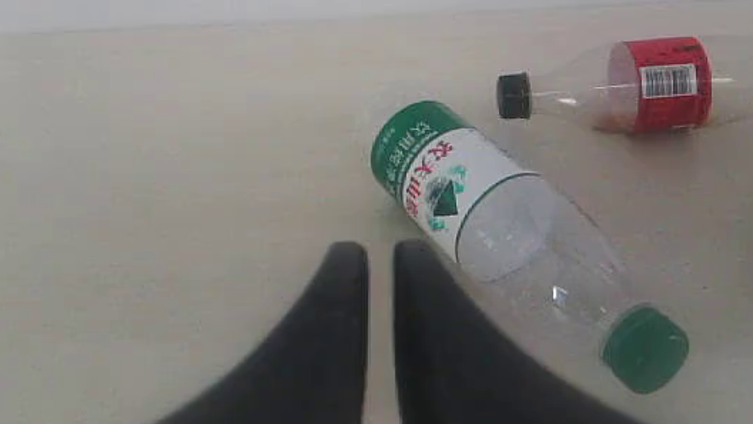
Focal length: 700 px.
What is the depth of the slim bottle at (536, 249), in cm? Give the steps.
Real size ≈ 18.8 cm
Edges: (378, 132), (683, 358)
Size in pixels = sqrt((683 - 378)^2 + (358 - 132)^2) = 380 px
Depth = focal length * real size / size in pixels = 700 * 18.8 / 380 = 34.6 cm
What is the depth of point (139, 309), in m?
0.368
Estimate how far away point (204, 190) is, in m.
0.454
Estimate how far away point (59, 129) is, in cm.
53.3
